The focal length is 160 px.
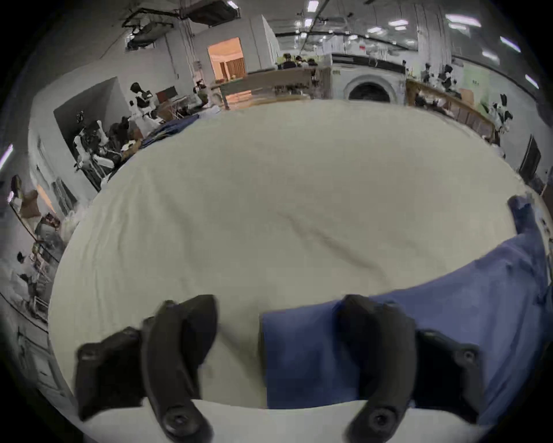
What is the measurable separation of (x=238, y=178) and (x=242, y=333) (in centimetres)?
19.6

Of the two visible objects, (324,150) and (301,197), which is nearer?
(301,197)

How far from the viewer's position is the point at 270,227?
16.3cm

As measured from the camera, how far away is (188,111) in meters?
2.64

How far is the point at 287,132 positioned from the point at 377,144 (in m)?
0.19

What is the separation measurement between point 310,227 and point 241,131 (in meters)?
0.34

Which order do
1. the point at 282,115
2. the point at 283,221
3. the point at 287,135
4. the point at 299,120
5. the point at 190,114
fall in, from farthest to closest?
the point at 190,114, the point at 282,115, the point at 299,120, the point at 287,135, the point at 283,221

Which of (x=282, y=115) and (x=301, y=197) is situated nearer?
(x=301, y=197)

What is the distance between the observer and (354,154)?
0.23 meters

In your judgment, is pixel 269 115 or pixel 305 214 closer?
pixel 305 214

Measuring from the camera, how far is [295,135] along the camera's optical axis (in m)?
0.31

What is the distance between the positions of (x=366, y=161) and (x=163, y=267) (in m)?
0.31

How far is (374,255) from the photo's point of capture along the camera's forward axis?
4.97 inches

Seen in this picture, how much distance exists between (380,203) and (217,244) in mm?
183

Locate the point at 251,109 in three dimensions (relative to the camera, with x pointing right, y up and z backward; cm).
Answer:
(-10.8, 47.3, -57.9)

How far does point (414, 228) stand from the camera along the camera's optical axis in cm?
13.3

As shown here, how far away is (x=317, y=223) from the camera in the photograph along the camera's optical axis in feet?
0.52

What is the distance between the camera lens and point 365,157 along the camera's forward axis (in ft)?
0.74

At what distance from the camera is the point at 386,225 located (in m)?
0.14

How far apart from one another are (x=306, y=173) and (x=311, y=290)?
15.1 centimetres

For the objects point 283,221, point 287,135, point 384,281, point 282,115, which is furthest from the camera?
point 282,115

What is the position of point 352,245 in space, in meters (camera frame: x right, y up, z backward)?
(0.068, -0.021, -0.137)

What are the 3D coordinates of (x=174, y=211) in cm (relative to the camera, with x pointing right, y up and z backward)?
(-14.6, 1.5, -20.6)
